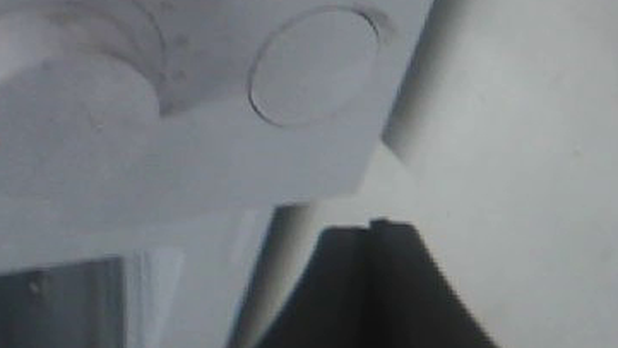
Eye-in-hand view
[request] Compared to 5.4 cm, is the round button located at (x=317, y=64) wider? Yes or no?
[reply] No
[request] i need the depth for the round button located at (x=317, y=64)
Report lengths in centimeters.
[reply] Maybe 20.7 cm.
